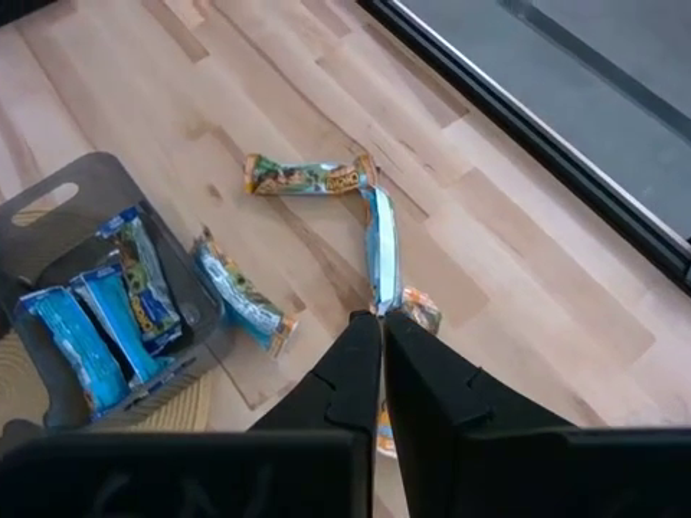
1. what is distance of the surface at (642, 110) to the camera
In centimetres, please. Answer in JSON.
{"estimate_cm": 156}
2. depth from camera for the surface at (418, 390)
In centimetres, please. Answer in JSON.
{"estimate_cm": 8}
3. Of the two, the surface at (592, 151) and the surface at (195, 215), which is closest to the camera? Answer in JSON.
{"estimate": "surface at (195, 215)"}
4. How far into the scene is the surface at (606, 400), counting from the camera? In centimetres, please. Answer in JSON.
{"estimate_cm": 38}
5. Would the surface at (649, 35) be more than 300 cm from the camera in this shot? Answer in JSON.
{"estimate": false}
